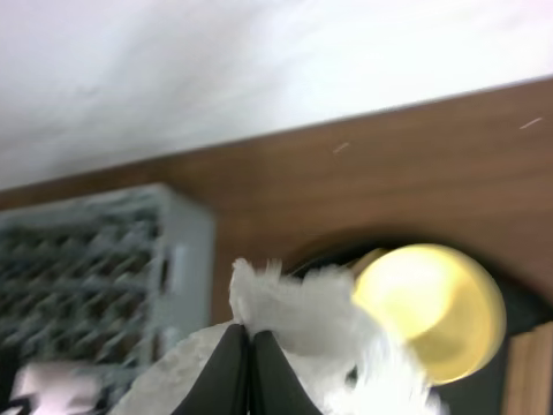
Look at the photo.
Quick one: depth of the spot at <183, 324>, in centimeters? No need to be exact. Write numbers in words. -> forty-three centimetres
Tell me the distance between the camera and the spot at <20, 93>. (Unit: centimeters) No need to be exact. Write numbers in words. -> forty-five centimetres
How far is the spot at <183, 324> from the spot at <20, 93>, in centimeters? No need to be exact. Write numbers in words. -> thirty-six centimetres
